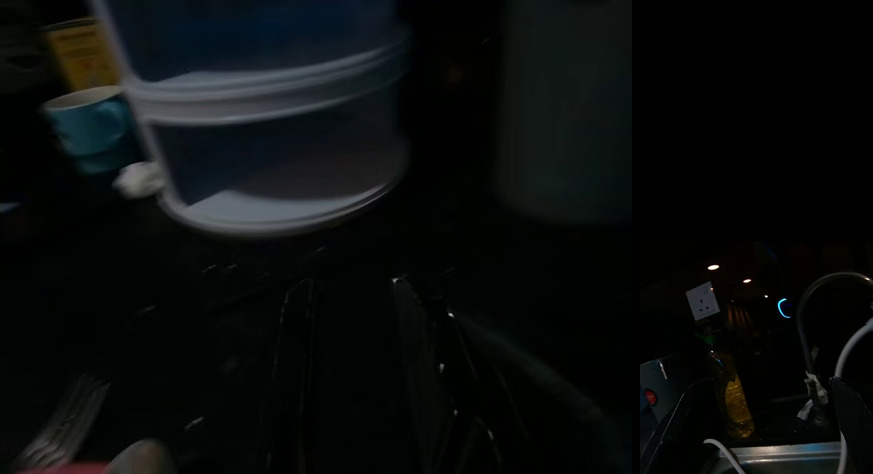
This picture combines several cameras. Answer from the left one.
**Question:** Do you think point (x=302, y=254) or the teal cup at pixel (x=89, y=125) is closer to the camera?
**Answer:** point (x=302, y=254)

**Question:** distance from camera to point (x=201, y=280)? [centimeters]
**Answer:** 29.2 cm

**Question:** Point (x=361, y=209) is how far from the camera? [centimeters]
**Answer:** 32.6 cm

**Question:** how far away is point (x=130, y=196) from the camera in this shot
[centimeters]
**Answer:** 39.9 cm

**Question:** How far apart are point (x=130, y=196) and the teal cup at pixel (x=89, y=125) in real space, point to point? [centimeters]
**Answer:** 10.1 cm

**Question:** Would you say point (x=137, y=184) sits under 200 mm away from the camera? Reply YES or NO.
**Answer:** NO

